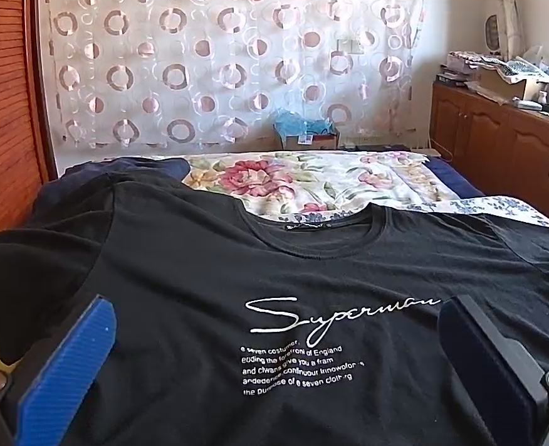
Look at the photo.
Q1. Please report the distance between the lens and point (444, 136). [inches] Tell me briefly.
A1. It's roughly 86.5in from the lens.

Q2. Please report the distance between the lens and point (209, 64). [inches] Tell me briefly.
A2. It's roughly 77.9in from the lens.

Q3. Please report the distance between the lens and point (501, 259). [inches] Tell me briefly.
A3. It's roughly 16.4in from the lens.

